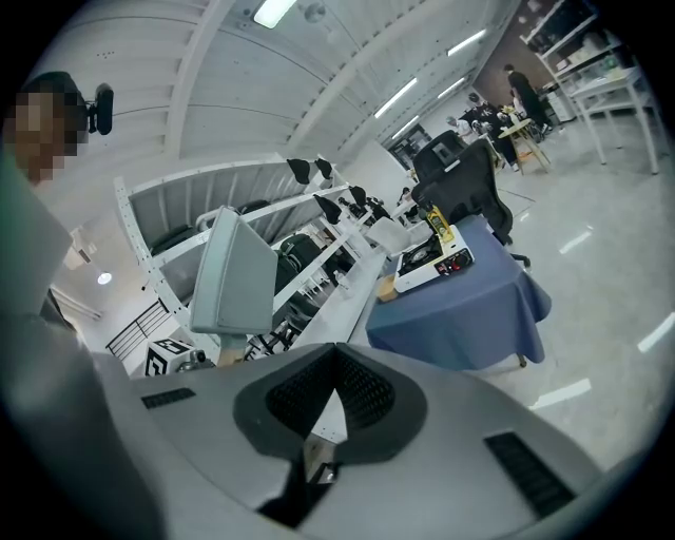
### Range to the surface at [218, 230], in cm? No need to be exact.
19 centimeters.

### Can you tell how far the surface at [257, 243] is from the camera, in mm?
257 millimeters.

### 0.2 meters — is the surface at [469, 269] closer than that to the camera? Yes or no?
No.

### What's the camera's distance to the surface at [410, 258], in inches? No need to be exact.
29 inches.

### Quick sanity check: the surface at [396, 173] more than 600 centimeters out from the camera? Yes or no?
No.

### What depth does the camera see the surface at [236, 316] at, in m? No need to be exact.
0.19 meters.

